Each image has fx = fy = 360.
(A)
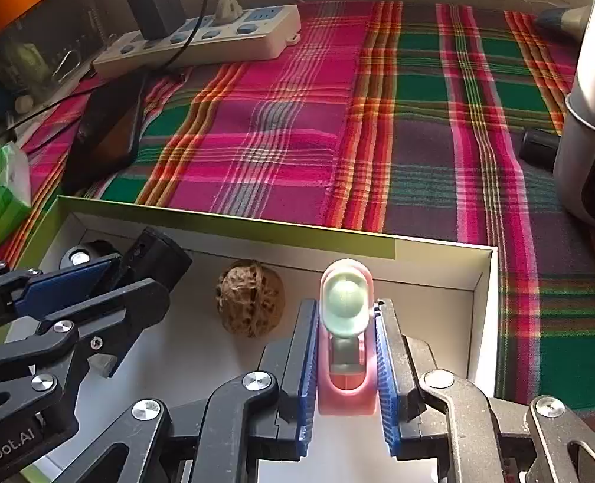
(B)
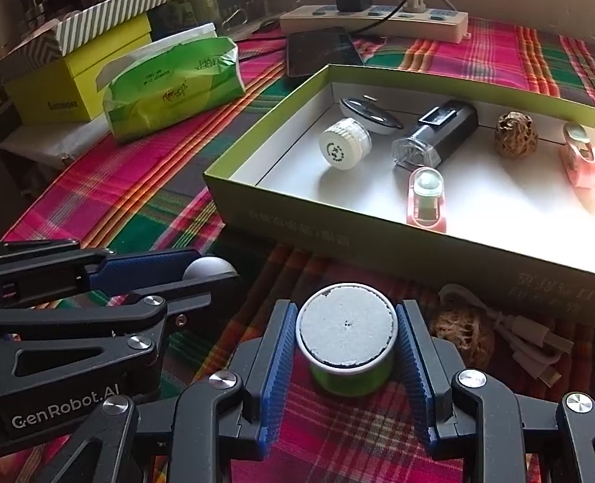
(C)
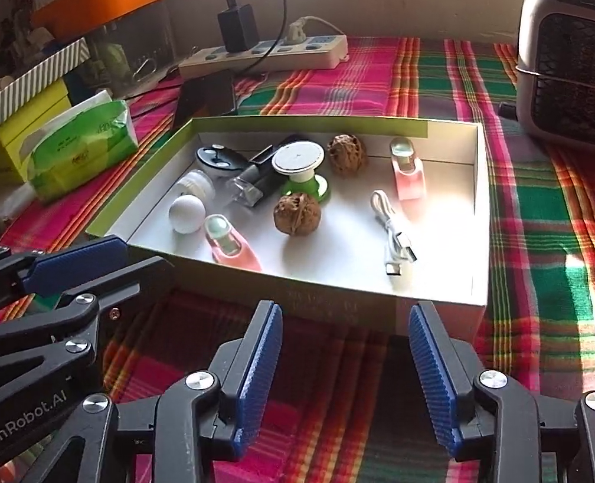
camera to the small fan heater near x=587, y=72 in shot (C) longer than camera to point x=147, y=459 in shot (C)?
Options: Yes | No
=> Yes
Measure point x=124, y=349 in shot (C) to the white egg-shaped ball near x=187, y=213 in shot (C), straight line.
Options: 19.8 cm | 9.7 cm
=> 9.7 cm
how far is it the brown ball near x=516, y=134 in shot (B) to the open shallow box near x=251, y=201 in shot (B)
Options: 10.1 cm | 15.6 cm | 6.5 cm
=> 15.6 cm
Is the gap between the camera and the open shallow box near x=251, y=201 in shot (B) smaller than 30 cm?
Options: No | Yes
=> Yes
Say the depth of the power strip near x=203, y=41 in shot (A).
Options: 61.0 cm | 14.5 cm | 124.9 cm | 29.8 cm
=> 29.8 cm
